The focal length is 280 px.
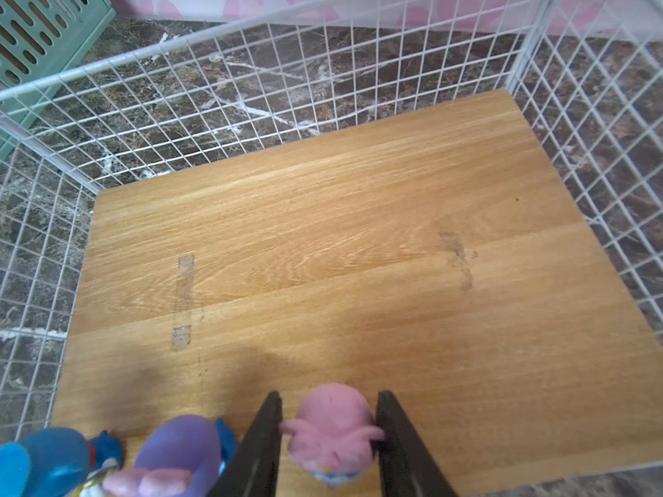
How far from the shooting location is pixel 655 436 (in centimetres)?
11.1

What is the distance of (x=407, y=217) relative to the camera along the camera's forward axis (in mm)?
158

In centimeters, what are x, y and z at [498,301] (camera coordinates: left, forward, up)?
(-8.1, 13.6, -2.4)

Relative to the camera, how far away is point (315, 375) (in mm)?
134

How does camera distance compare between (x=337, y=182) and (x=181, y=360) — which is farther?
(x=337, y=182)

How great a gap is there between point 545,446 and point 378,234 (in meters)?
0.11

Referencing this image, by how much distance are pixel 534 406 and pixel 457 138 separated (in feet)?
0.45

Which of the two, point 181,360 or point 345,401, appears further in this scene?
point 181,360

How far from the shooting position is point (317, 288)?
14.9 centimetres

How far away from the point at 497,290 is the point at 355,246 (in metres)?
0.07

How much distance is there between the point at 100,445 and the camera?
124 millimetres

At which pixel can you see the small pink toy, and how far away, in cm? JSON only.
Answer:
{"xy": [333, 430], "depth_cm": 8.8}

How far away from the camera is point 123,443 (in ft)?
0.43

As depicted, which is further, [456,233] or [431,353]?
[456,233]

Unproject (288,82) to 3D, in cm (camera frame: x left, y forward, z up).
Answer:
(3.6, 23.3, 13.0)

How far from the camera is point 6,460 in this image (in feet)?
0.31

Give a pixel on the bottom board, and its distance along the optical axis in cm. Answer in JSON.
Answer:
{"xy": [321, 237], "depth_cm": 16.1}

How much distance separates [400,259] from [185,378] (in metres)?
0.12

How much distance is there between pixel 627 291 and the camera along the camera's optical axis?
13.0 cm
